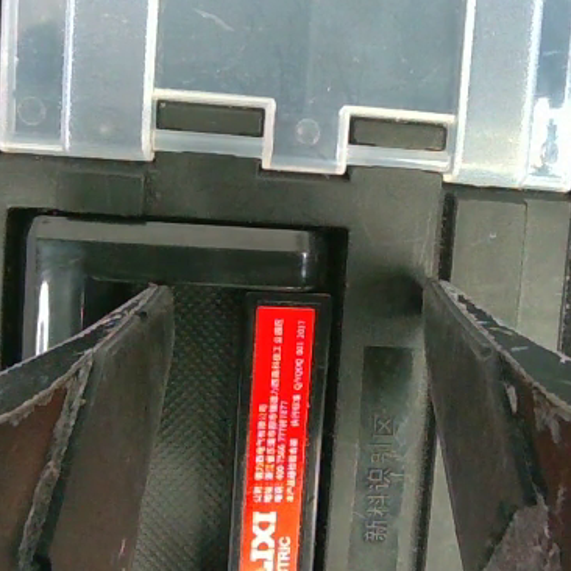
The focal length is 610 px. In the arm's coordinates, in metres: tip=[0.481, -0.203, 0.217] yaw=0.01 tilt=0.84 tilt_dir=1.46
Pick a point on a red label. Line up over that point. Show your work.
Red label: pixel (284, 328)
Where the gripper would land: (297, 300)
Offset right in the picture ≈ -0.003 m
Offset up in the picture ≈ -0.006 m
Picture right, in the arm's axes = (cos(yaw), sin(yaw)) = (cos(0.01), sin(0.01)) = (1.000, 0.010)
Picture up, in the arm's axes = (-sin(yaw), cos(yaw)) = (-0.010, 1.000)
Move = offset right × picture right + offset up × picture up = -0.003 × (1.000, 0.010) + (-0.006) × (-0.010, 1.000) = (-0.003, -0.006) m
Target = tip + move = (0.481, -0.203) + (-0.003, -0.006) = (0.478, -0.209) m
Length of the move = √((-0.003)² + (-0.006)²) = 0.007 m
Lined up before moving (within 0.02 m)? 0.007 < 0.02, so yes
